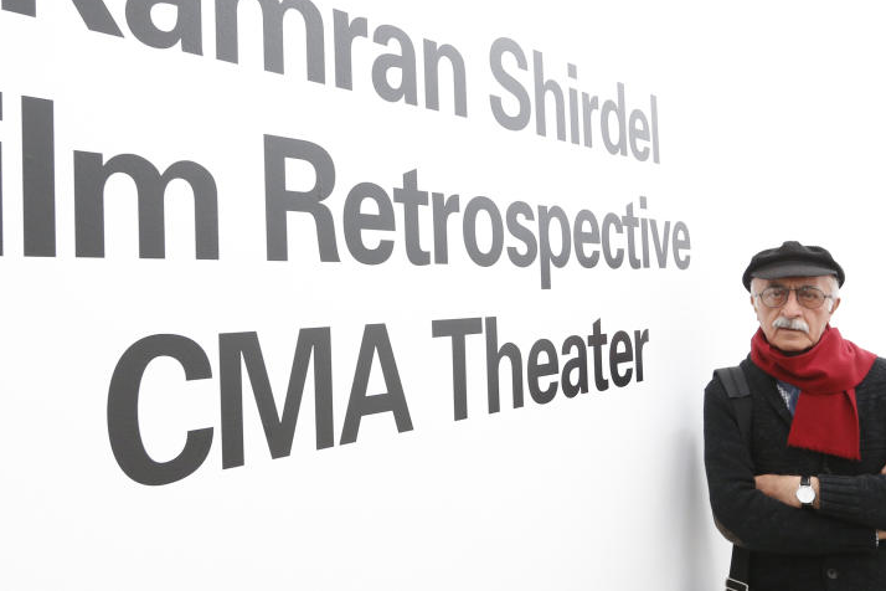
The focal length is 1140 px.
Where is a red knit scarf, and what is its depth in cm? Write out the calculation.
Location: (820, 390)
Opposite edges: (761, 329), (850, 458)
Apparent size = √((850 − 761)² + (458 − 329)²) = 157 px
Physical size ≈ 29.2 cm
Depth = focal length × physical size / apparent size = 1140 × 29.2 / 157 = 212.0 cm
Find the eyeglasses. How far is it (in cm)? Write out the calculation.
Location: (800, 292)
Opposite edges: (760, 294), (833, 297)
Apparent size = √((833 − 760)² + (297 − 294)²) = 73 px
Physical size ≈ 14.0 cm
Depth = focal length × physical size / apparent size = 1140 × 14.0 / 73 = 218.6 cm
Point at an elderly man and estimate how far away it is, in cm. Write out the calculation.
Location: (820, 445)
Opposite edges: (771, 251), (860, 589)
Apparent size = √((860 − 771)² + (589 − 251)²) = 350 px
Physical size ≈ 64.8 cm
Depth = focal length × physical size / apparent size = 1140 × 64.8 / 350 = 211.1 cm
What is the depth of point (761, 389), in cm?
220.0
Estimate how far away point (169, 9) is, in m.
1.374
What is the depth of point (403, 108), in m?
1.651
